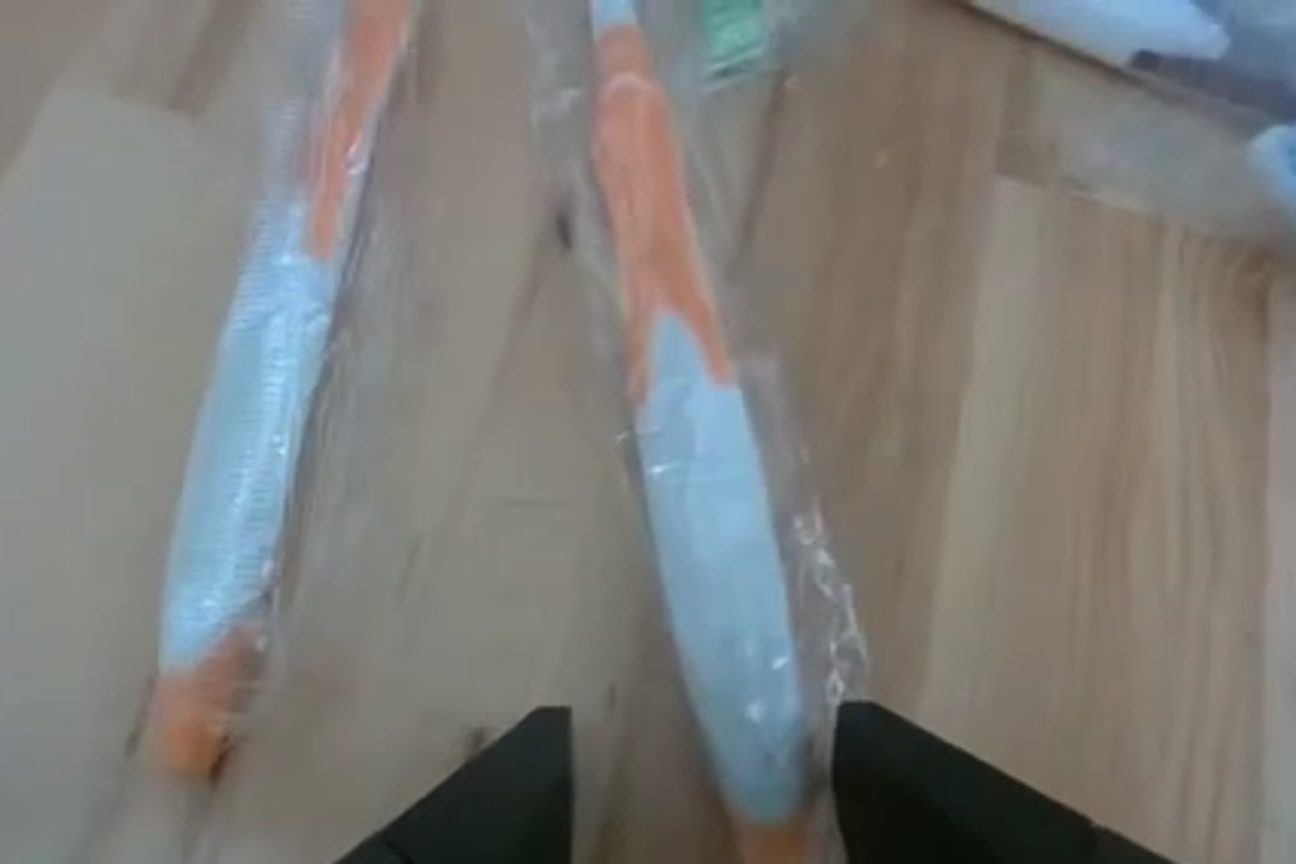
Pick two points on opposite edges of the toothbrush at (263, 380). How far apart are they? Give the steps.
Real size ≈ 1.3 cm
Edge pixels: (213, 368), (314, 392)
Size in pixels = √((314 − 213)² + (392 − 368)²) = 104 px
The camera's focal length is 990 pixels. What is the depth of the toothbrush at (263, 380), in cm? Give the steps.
Depth = focal length × real size ÷ size in pixels = 990 × 1.3 ÷ 104 = 12.4 cm
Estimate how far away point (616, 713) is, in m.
0.118
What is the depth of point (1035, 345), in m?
0.140
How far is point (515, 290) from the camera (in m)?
0.134
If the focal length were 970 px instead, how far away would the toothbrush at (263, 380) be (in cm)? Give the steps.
Depth = focal length × real size ÷ size in pixels = 970 × 1.3 ÷ 104 = 12.1 cm
